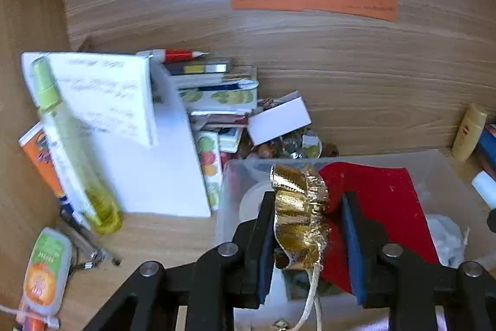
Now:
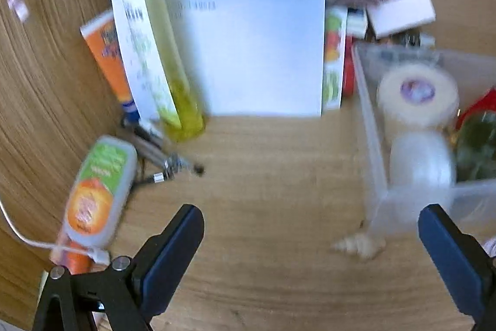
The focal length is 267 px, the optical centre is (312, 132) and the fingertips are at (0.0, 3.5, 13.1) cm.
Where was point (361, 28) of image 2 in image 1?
[232, 145]
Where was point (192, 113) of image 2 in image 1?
[109, 214]
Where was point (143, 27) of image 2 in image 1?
[61, 154]
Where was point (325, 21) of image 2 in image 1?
[196, 145]
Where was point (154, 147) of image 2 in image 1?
[84, 239]
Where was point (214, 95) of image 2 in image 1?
[125, 198]
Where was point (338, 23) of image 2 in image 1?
[211, 143]
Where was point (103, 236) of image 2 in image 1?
[52, 306]
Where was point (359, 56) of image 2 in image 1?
[232, 172]
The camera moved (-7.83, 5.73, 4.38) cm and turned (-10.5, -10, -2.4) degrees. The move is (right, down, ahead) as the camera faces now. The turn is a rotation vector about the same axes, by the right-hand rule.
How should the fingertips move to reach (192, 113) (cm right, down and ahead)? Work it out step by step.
In image 1: (109, 214)
Lens distortion: too large to triangulate
Depth by eye ≈ 24.7 cm
Right of the camera ≈ -11.9 cm
Down from the camera ≈ -1.9 cm
Offset = (right, down, depth) − fingertips = (-11.9, -1.9, 24.7) − (0.0, 3.5, 13.1) = (-11.9, -5.4, 11.6) cm
Would closing now pinch that exact spot? no
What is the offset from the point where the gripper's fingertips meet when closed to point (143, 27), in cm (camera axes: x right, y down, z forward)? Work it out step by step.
In image 1: (61, 154)
Lens distortion: too large to triangulate
Depth by eye ≈ 16.5 cm
Right of the camera ≈ -13.1 cm
Down from the camera ≈ -8.1 cm
Offset = (right, down, depth) − fingertips = (-13.1, -8.1, 16.5) − (0.0, 3.5, 13.1) = (-13.1, -11.6, 3.4) cm
Would closing now pinch that exact spot? no
